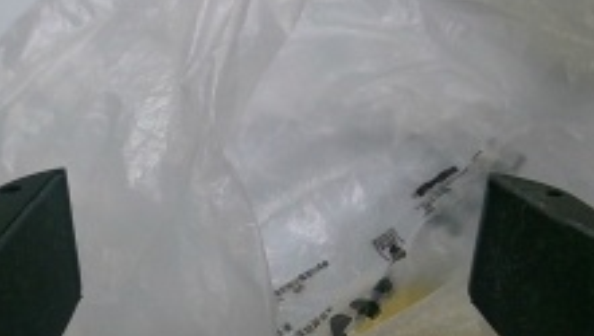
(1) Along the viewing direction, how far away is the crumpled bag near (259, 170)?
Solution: ~27.3 cm
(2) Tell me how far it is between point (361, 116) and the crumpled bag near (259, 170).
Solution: ~6.8 cm
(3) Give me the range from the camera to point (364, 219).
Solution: ~27.1 cm
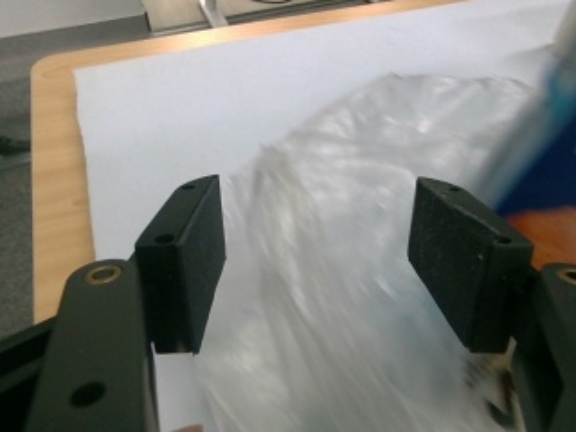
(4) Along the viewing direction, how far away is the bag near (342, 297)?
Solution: ~21.7 cm
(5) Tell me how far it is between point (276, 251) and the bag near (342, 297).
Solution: ~4.8 cm
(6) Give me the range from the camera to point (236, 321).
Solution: ~20.9 cm
